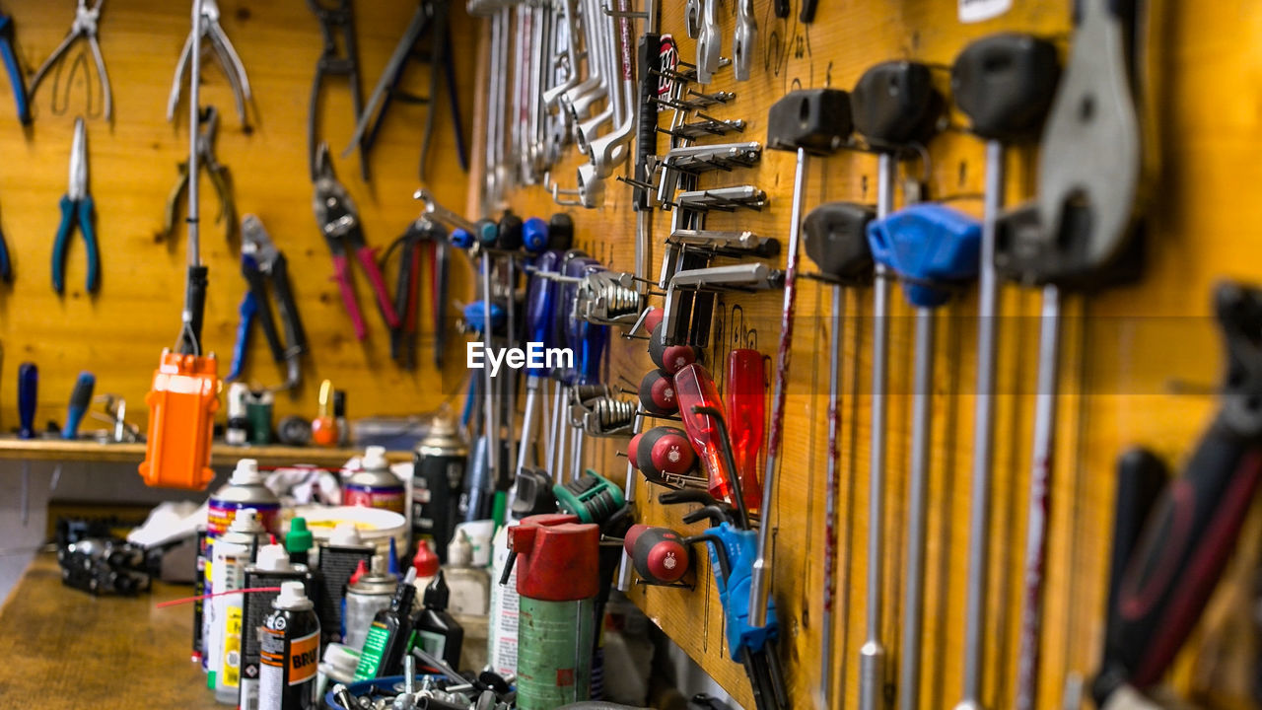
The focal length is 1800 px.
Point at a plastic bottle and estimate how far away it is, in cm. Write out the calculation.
Pixel: (440, 624)
Opposite edges: (434, 576), (449, 665)
Apparent span = sqrt((449 - 434)^2 + (665 - 576)^2) = 90 px
True span: about 7.7 cm
Distance = focal length * true span / apparent span = 1800 * 7.7 / 90 = 154.0 cm
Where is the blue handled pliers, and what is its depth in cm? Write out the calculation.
Pixel: (77, 215)
Opposite edges: (62, 292), (80, 116)
Apparent span = sqrt((80 - 62)^2 + (292 - 116)^2) = 177 px
True span: about 22.3 cm
Distance = focal length * true span / apparent span = 1800 * 22.3 / 177 = 226.8 cm
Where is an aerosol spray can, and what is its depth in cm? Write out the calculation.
Pixel: (219, 525)
Opposite edges: (193, 656), (253, 461)
Apparent span = sqrt((253 - 193)^2 + (656 - 461)^2) = 204 px
True span: about 19.1 cm
Distance = focal length * true span / apparent span = 1800 * 19.1 / 204 = 168.5 cm
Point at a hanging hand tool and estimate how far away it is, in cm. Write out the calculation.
Pixel: (806, 138)
Opposite edges: (756, 627), (812, 89)
Apparent span = sqrt((812 - 756)^2 + (627 - 89)^2) = 541 px
True span: about 34.6 cm
Distance = focal length * true span / apparent span = 1800 * 34.6 / 541 = 115.1 cm
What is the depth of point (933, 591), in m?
1.069
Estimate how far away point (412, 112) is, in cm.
239.8
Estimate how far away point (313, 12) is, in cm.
234.6
